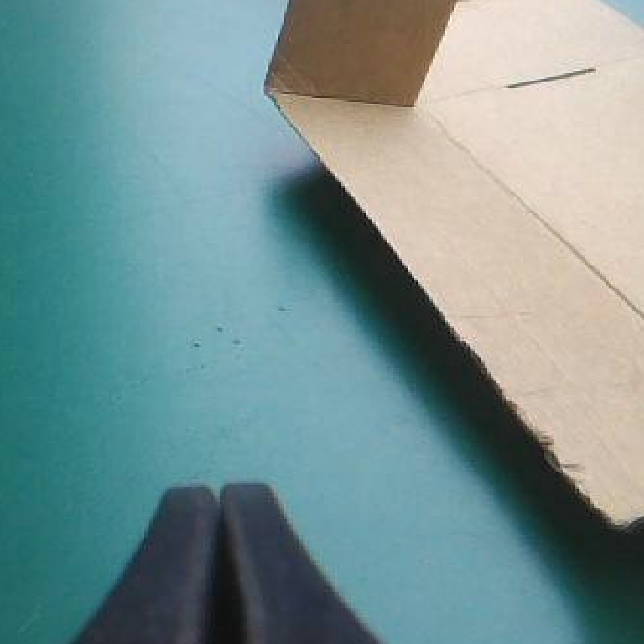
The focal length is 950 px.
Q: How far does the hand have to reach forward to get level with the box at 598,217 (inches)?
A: Around 12.2 inches.
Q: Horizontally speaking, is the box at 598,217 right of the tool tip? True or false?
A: True.
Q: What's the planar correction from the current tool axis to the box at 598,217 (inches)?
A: 6.9 inches to the right and 1.7 inches down.
